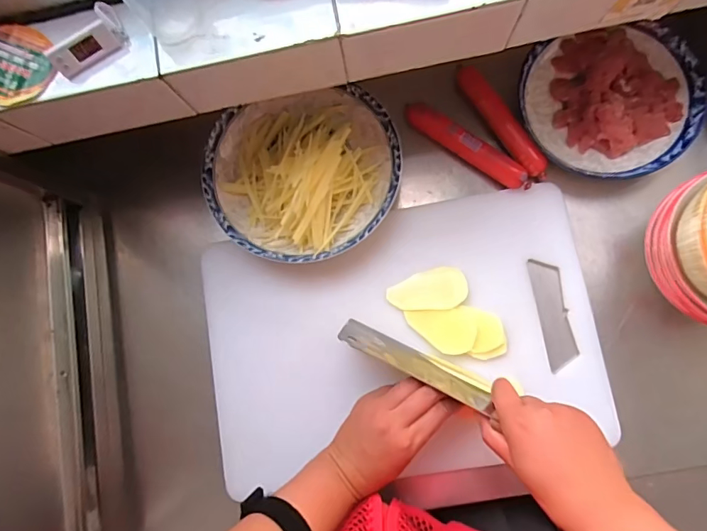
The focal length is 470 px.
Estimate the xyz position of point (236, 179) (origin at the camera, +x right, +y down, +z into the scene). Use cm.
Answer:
(-14.0, -10.2, 55.5)

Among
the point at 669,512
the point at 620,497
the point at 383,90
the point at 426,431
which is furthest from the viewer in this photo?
the point at 383,90

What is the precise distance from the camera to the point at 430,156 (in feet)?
1.863

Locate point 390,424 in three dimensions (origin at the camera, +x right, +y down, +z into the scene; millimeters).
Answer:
(33, 143, 420)

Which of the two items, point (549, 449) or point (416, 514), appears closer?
point (549, 449)

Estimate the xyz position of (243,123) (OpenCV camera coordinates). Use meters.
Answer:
(-0.133, -0.172, 0.564)

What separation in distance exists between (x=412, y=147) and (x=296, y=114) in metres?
0.147

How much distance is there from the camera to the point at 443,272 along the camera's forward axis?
0.529 meters

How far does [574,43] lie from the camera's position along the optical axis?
54.5 cm

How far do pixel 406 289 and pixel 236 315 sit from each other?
20.2 centimetres

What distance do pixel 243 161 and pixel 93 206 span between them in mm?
210

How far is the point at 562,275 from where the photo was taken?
52.6 cm

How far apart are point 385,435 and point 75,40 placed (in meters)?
0.419

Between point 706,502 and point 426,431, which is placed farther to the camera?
point 706,502

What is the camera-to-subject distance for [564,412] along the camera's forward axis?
38.7 centimetres

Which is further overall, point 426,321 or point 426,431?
point 426,321

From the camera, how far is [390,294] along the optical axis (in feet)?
1.758

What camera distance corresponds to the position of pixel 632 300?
1.722 feet

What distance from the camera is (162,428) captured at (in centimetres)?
63.2

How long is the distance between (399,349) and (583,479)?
196 mm

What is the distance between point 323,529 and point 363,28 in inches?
16.55

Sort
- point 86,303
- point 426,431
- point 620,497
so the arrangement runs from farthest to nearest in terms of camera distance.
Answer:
point 86,303, point 426,431, point 620,497

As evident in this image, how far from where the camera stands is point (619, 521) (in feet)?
1.111
